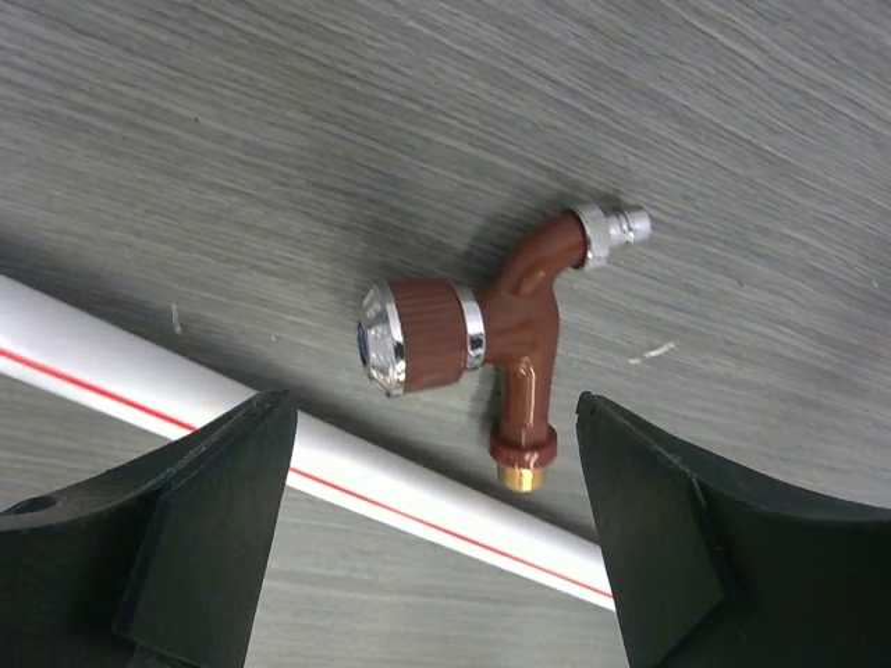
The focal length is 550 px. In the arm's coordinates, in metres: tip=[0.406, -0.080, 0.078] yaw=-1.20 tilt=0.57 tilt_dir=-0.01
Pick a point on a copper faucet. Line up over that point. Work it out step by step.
Copper faucet: pixel (428, 330)
Going straight down, the gripper lands at: (416, 369)
Error right in the image ≈ 0.004 m
Error up in the image ≈ 0.012 m
Image right, in the arm's axes = (cos(yaw), sin(yaw)) = (cos(-1.20), sin(-1.20)) = (0.362, -0.932)
Image up, in the arm's axes = (-sin(yaw), cos(yaw)) = (0.932, 0.362)
Move = error right · image right + error up · image up = 0.004 · (0.362, -0.932) + 0.012 · (0.932, 0.362) = (0.013, 0.001) m
Target = tip + move = (0.406, -0.080) + (0.013, 0.001) = (0.419, -0.079) m
Distance to move = √(0.013² + 0.001²) = 0.013 m
Already lined up (within 0.02 m)? 0.013 < 0.02, so yes
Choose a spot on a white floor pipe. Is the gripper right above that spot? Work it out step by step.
White floor pipe: pixel (57, 348)
Going straight down, the gripper lands at: (416, 369)
Error right in the image ≈ -0.101 m
Error up in the image ≈ 0.013 m
Image right, in the arm's axes = (cos(yaw), sin(yaw)) = (cos(-1.20), sin(-1.20)) = (0.362, -0.932)
Image up, in the arm's axes = (-sin(yaw), cos(yaw)) = (0.932, 0.362)
Move = error right · image right + error up · image up = -0.101 · (0.362, -0.932) + 0.013 · (0.932, 0.362) = (-0.024, 0.099) m
Target = tip + move = (0.406, -0.080) + (-0.024, 0.099) = (0.382, 0.019) m
Distance to move = √((-0.024)² + 0.099²) = 0.102 m
Lined up (within 0.02 m)? 0.102 ≥ 0.02, so no
